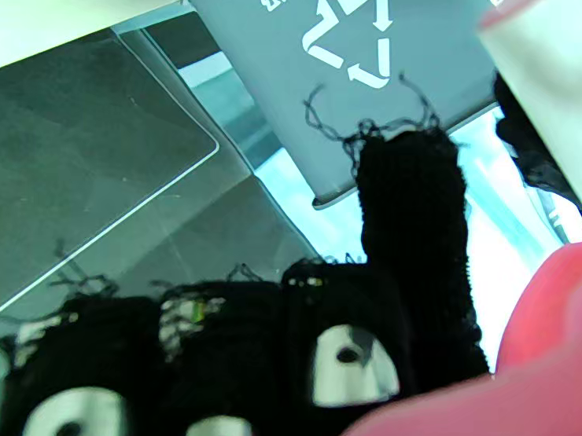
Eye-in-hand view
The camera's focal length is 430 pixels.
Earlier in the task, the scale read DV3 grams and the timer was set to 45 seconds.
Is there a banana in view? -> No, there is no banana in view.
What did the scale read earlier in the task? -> The scale read DV3 grams.
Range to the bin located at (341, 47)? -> around 34.3 cm
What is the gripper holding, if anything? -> It isn't clear from this view whether the gripper is holding anything.
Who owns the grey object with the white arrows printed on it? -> The photo can't show who owns it, so I can't tell.
